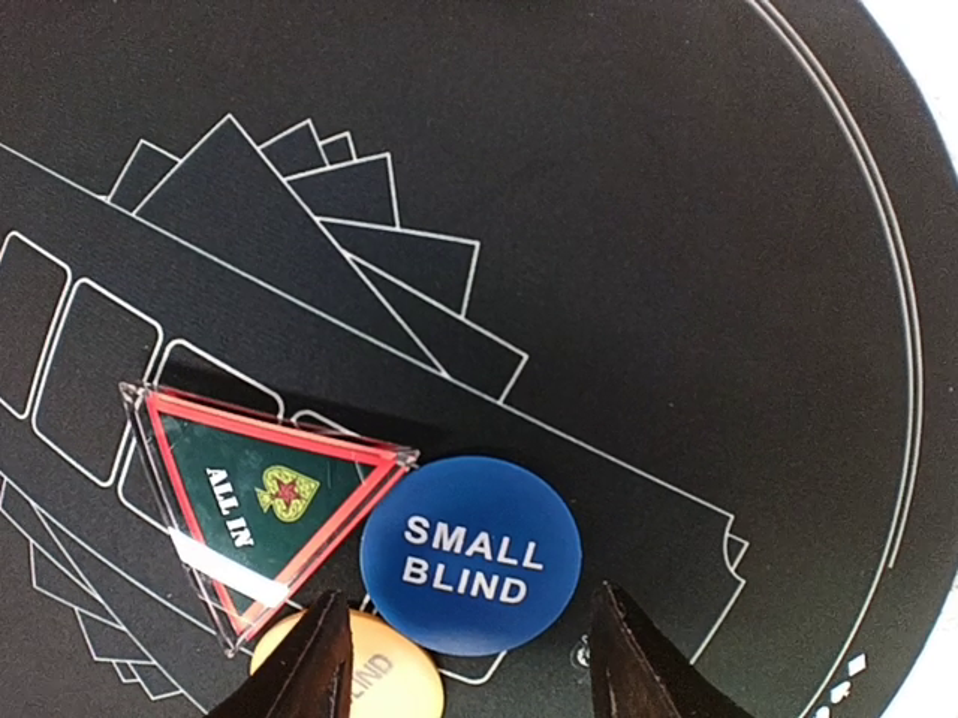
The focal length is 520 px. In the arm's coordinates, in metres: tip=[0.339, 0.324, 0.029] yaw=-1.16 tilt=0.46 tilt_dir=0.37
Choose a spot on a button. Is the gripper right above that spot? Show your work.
Button: pixel (470, 557)
Going straight down, the gripper lands at: (471, 593)
Gap right in the image ≈ 0.000 m
Gap up in the image ≈ 0.009 m
Image right, in the arm's axes = (cos(yaw), sin(yaw)) = (cos(-1.16), sin(-1.16)) = (0.399, -0.917)
Image up, in the arm's axes = (-sin(yaw), cos(yaw)) = (0.917, 0.399)
Move = gap right × image right + gap up × image up = 0.000 × (0.399, -0.917) + 0.009 × (0.917, 0.399) = (0.008, 0.004) m
New position = tip + move = (0.339, 0.324) + (0.008, 0.004) = (0.347, 0.328) m
Length of the move = √(0.008² + 0.004²) = 0.009 m
Lined up (within 0.02 m)? 0.009 < 0.02, so yes
